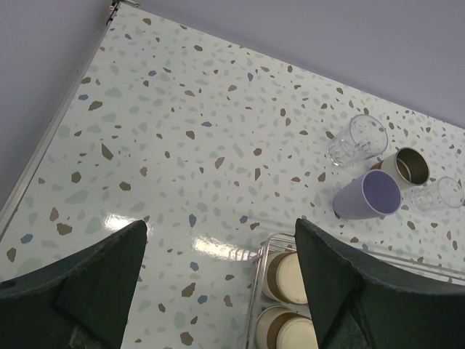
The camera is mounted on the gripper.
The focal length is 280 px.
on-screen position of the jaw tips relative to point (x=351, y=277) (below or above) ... above
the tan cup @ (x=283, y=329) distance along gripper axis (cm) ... 1.1
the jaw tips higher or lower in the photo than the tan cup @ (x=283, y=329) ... higher
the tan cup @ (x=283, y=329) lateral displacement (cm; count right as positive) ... 6.6
